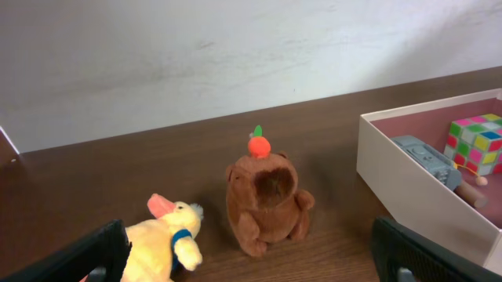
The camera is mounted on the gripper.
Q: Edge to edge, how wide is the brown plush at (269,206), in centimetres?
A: Approximately 7.8 cm.
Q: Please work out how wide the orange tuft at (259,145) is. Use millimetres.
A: Just about 21 mm.
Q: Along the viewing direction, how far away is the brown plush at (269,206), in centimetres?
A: The camera is 24.7 cm from the brown plush at (269,206).
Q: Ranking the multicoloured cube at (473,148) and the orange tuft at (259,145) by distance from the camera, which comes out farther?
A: The multicoloured cube is more distant.
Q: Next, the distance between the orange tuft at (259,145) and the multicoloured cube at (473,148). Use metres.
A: About 0.283 m apart.
